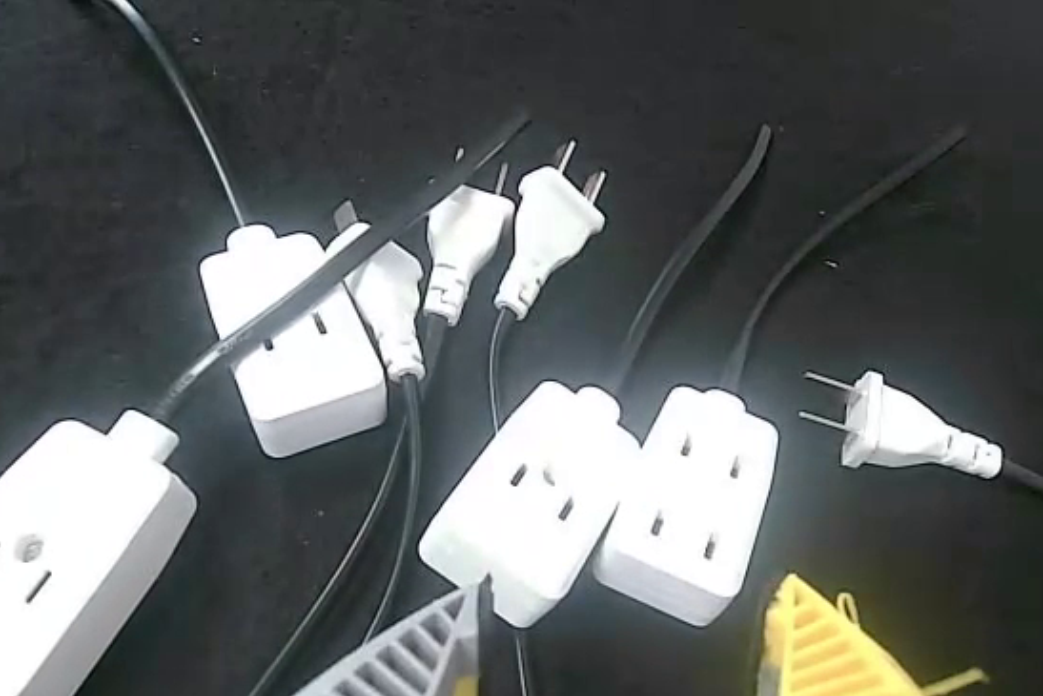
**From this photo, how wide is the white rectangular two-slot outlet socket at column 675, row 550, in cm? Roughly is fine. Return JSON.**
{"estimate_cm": 3}

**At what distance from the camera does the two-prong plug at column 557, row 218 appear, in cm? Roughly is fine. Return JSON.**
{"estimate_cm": 23}

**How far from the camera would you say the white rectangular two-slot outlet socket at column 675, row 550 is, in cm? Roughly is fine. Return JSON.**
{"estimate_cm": 18}

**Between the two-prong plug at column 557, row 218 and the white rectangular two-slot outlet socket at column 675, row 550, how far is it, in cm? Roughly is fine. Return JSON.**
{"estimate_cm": 10}

